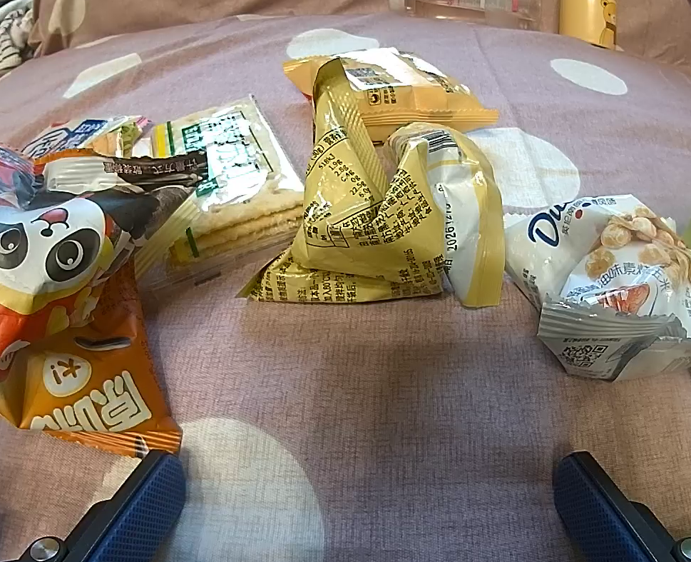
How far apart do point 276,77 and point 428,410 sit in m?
0.24

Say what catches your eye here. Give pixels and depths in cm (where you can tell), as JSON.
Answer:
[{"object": "white nut packet", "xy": [625, 283], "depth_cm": 9.0}, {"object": "cracker pack", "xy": [232, 175], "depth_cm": 16.1}, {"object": "clear bottle", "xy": [468, 1]}, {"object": "orange panda bag", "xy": [55, 297], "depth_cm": 8.4}]

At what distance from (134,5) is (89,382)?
0.55 m

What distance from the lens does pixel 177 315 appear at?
137 millimetres

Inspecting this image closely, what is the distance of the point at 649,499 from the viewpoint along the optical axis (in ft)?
0.29

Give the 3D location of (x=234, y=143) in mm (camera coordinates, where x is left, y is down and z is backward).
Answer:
(47, -59, -178)

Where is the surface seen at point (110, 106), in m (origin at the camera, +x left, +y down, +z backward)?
(0.163, -0.124, -0.257)

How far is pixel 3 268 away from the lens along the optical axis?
0.08 m

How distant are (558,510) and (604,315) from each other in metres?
0.05

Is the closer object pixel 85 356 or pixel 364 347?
pixel 85 356

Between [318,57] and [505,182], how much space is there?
0.412ft

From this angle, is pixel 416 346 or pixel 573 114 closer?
pixel 416 346

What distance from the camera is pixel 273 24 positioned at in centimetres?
34.3

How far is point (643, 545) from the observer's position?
0.06 metres

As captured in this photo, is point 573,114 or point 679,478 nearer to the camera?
point 679,478

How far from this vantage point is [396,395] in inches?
4.54

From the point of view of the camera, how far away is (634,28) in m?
0.38

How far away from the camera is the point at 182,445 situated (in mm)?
106
